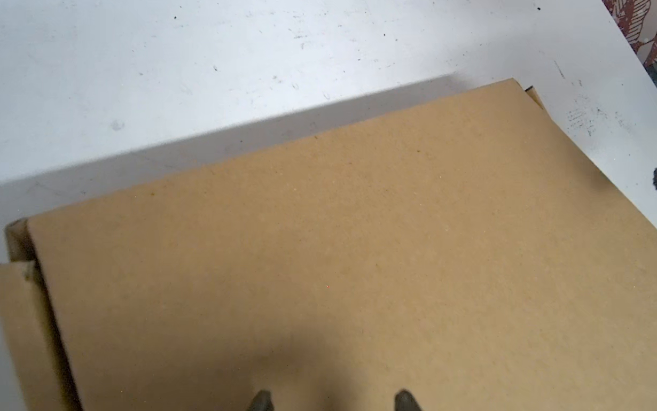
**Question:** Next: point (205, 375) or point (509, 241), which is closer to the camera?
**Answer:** Point (205, 375)

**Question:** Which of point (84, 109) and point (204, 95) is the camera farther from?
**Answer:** Point (204, 95)

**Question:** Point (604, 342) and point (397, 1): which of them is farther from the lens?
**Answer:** Point (397, 1)

